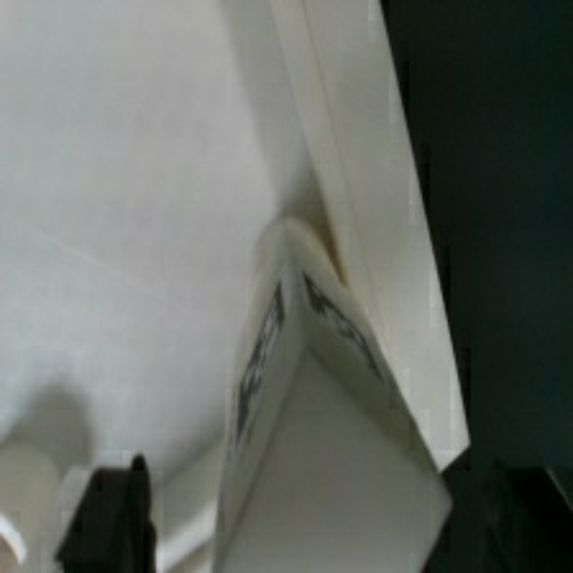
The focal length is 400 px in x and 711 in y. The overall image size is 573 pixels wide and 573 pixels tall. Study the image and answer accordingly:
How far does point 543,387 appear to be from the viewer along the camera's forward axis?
6.88 inches

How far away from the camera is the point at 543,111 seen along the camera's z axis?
0.515 ft

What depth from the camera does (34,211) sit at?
14.2cm

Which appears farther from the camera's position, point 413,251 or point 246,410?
point 413,251

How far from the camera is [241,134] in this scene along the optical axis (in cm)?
14.4

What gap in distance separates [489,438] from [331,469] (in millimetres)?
137

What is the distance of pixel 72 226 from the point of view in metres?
0.144

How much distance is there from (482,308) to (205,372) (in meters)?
0.112

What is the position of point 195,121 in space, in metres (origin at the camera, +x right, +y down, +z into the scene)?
(-0.033, -0.032, 0.142)

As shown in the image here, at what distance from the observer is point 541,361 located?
17.3 cm

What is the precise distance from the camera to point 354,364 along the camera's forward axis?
7.9 centimetres

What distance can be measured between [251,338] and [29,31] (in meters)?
0.098

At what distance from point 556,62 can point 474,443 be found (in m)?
0.092

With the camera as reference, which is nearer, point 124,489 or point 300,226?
point 124,489

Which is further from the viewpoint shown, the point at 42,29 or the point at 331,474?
the point at 42,29

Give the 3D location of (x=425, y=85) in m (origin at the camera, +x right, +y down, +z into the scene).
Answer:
(0.050, -0.041, 0.151)

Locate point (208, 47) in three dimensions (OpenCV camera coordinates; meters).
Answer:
(-0.028, -0.045, 0.139)

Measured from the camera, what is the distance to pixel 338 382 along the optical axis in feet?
0.215

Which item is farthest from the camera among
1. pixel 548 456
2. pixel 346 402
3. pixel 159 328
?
pixel 548 456

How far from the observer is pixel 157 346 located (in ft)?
0.501

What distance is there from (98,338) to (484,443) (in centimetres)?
16.0

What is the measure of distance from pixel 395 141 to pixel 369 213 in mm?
14

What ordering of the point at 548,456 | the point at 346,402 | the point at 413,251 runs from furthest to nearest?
the point at 548,456, the point at 413,251, the point at 346,402
